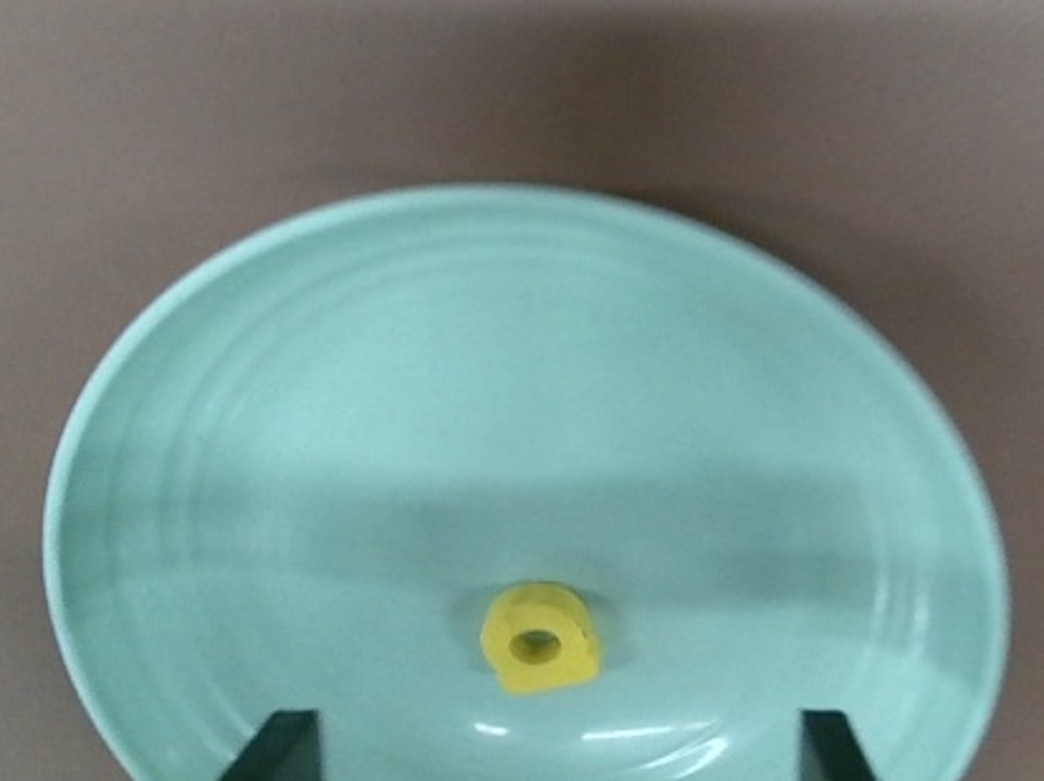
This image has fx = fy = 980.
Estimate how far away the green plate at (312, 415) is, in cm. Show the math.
Real span: about 19.5 cm
Edges: (44, 578), (1004, 578)
Span in pixels = 1004 - 44 = 960 px
Depth = focal length * real span / span in pixels = 980 * 19.5 / 960 = 19.9 cm
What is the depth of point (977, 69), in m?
0.177
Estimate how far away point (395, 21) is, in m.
0.179
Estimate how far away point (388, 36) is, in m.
0.180
